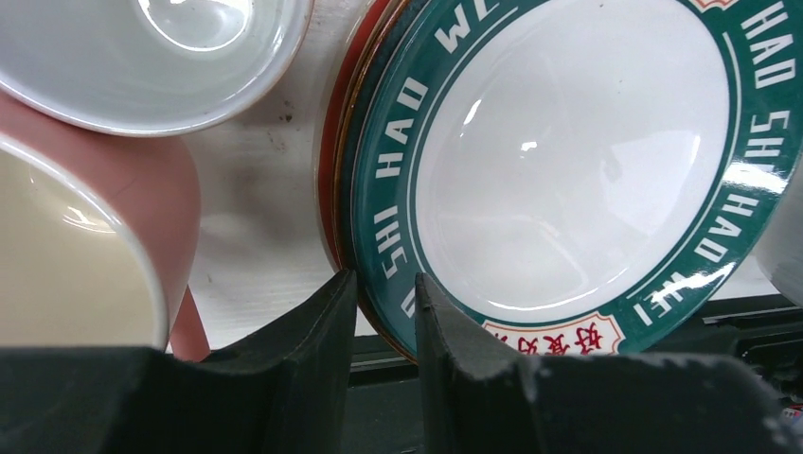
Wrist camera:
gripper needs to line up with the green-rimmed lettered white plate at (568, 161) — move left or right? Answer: right
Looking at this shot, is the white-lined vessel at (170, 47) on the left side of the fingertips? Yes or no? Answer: yes
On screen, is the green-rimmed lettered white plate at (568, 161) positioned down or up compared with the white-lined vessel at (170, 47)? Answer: down
